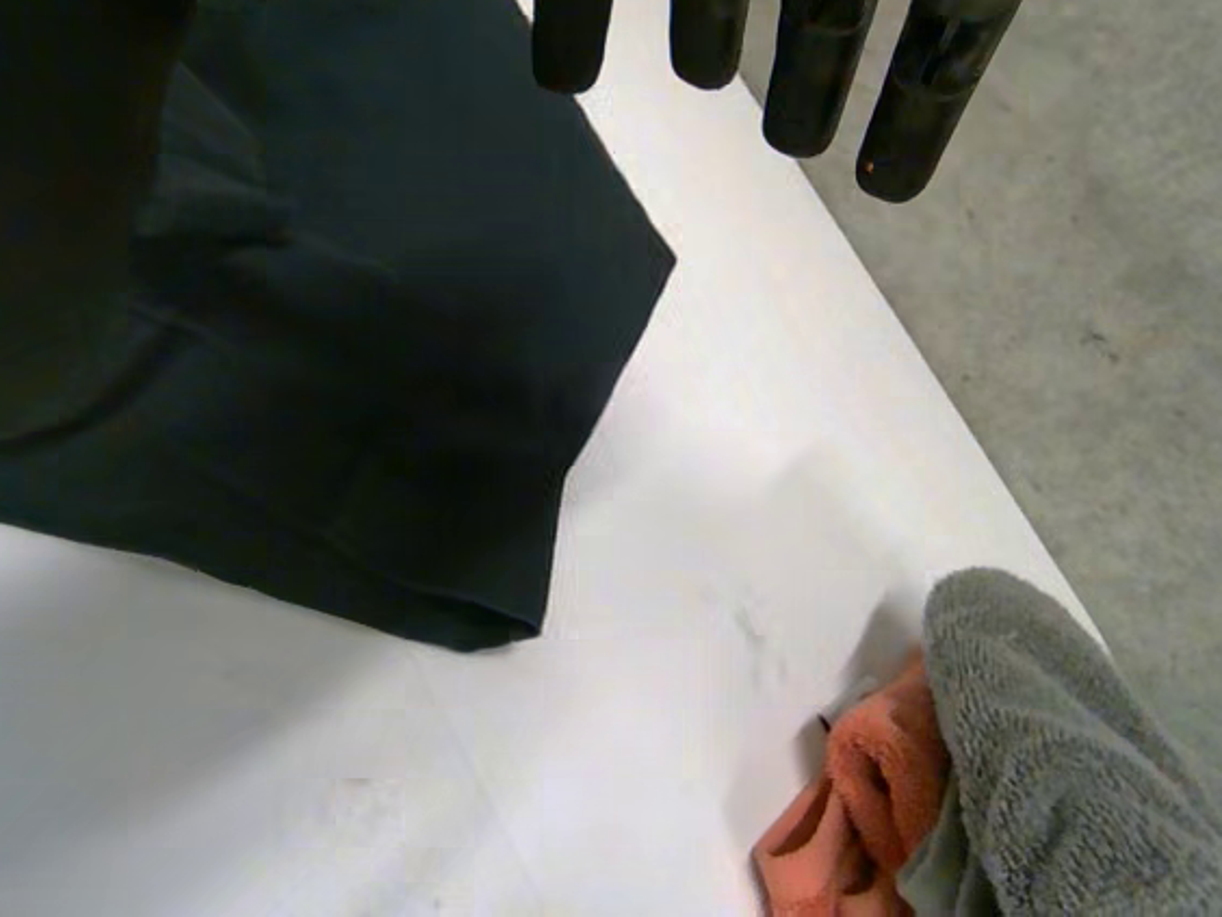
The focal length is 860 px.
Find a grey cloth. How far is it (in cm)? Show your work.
Pixel: (941, 879)
Opposite edges: (901, 868), (969, 846)
Size in pixels = sqrt((969 - 901)^2 + (868 - 846)^2) = 71 px
Real size: about 2.3 cm
Distance from the camera = focal length * real size / size in pixels = 860 * 2.3 / 71 = 27.9 cm
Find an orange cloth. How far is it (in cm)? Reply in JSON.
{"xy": [830, 857], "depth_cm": 30.3}
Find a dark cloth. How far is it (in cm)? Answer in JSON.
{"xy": [378, 352], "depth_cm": 29.2}
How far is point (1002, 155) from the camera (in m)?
0.605
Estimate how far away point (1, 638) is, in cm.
19.9
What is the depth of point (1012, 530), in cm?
62.5
